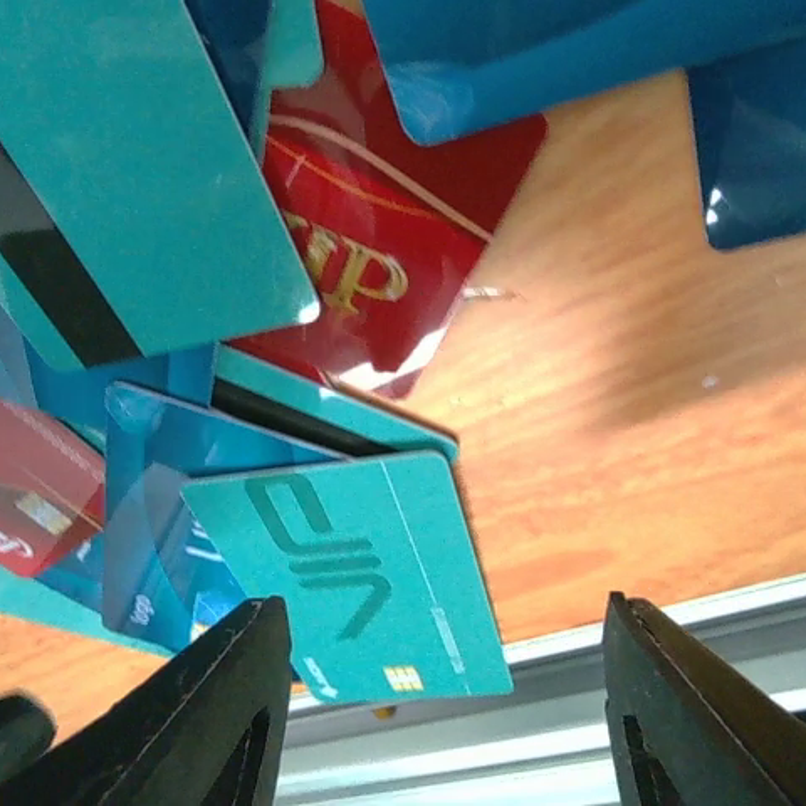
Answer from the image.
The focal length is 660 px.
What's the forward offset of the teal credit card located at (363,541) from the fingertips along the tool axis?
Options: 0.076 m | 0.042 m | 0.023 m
0.042 m
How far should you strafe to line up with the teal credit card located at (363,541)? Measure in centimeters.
1.8 cm to the left
